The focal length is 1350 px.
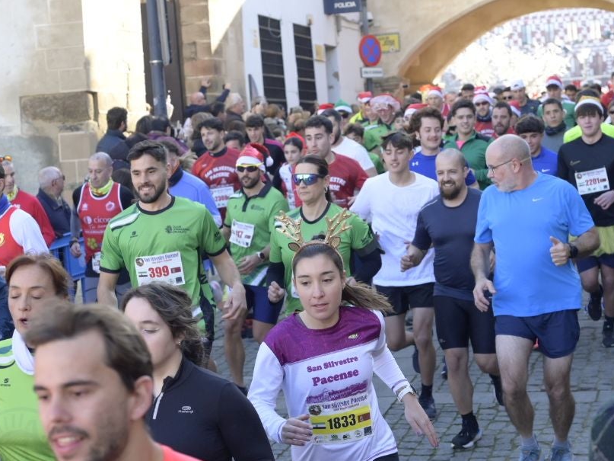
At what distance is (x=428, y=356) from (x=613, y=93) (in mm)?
14742

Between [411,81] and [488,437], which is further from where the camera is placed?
[411,81]

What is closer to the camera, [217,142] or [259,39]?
[217,142]

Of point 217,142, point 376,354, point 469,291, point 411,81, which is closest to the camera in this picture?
point 376,354

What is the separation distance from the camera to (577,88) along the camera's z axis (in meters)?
23.7

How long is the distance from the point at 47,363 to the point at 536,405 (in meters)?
6.74

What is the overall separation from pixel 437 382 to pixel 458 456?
2.09 metres

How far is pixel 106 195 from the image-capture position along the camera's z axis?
1143cm

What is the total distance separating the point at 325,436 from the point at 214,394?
823 mm

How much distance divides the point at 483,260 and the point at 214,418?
11.6 feet

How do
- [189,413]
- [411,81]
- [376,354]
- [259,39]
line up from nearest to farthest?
[189,413], [376,354], [259,39], [411,81]

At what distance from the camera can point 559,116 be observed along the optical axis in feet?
43.4

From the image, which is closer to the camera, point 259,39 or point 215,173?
point 215,173

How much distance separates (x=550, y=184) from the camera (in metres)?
7.38

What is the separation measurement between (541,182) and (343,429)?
106 inches

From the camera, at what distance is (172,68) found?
22.3 meters

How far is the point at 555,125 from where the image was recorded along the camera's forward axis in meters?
13.3

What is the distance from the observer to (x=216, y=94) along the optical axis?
22344 millimetres

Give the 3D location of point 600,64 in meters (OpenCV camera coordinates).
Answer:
(10.13, -5.72, 46.33)

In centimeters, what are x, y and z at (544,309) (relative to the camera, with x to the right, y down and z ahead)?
(126, 42, 718)

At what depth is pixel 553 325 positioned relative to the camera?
7183 mm

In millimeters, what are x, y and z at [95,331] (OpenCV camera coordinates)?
(-432, 206, 2752)

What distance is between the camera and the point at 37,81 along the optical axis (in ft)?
58.1
